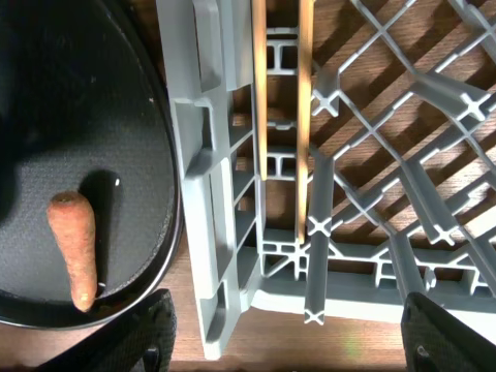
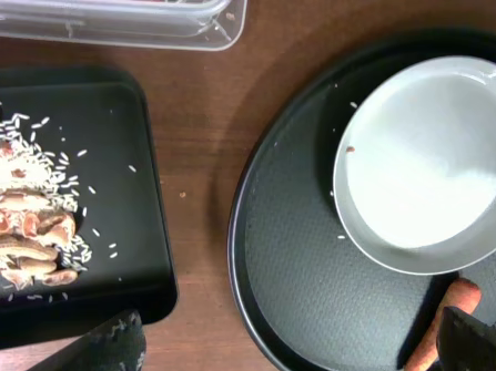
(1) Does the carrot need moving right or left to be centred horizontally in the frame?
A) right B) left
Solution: B
